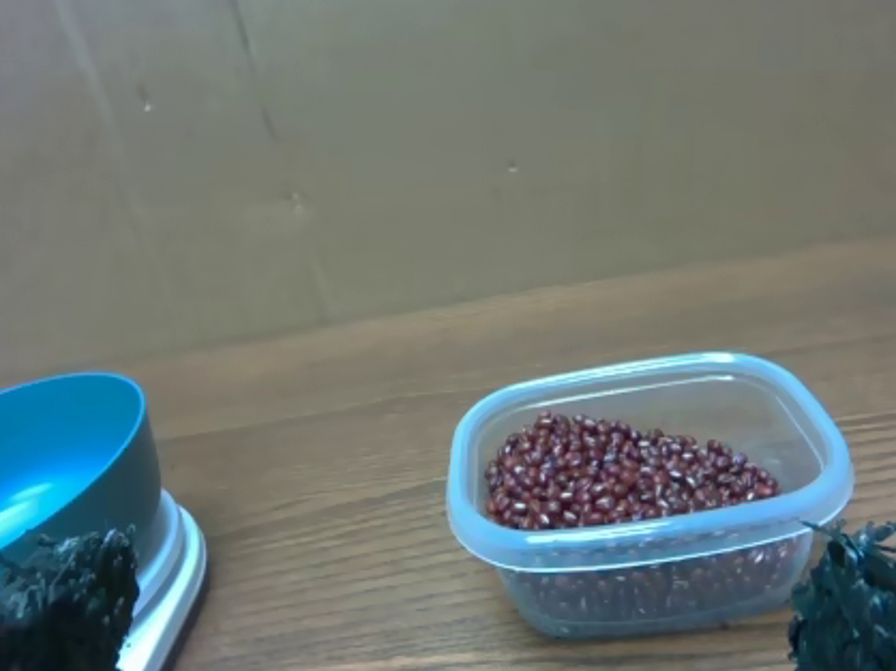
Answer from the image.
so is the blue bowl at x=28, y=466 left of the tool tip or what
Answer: Yep.
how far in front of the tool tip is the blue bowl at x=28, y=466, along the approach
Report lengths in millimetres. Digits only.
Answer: 247
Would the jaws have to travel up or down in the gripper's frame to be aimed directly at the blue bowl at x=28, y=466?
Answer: down
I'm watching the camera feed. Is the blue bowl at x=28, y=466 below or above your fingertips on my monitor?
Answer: Above.
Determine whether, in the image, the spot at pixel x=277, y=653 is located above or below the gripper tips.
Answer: Below.
